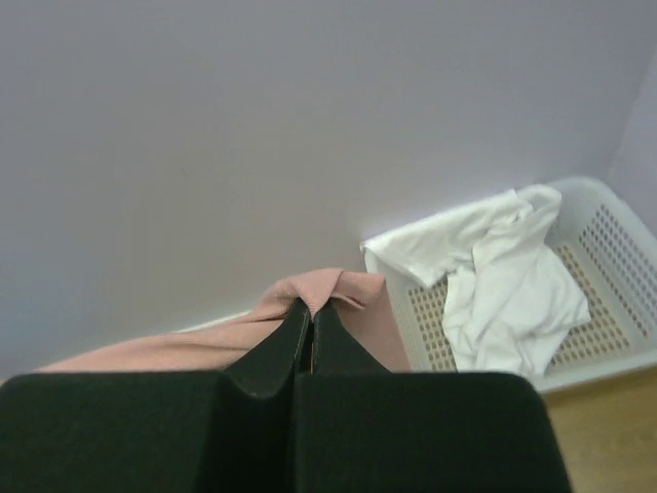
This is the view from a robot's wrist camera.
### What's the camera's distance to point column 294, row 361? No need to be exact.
The depth is 9 centimetres.

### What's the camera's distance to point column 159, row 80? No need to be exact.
The depth is 38 centimetres.

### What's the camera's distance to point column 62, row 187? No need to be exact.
The depth is 47 centimetres.

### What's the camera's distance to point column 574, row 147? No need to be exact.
The depth is 54 centimetres.

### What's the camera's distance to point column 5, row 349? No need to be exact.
The depth is 74 centimetres.

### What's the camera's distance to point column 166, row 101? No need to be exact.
The depth is 40 centimetres.

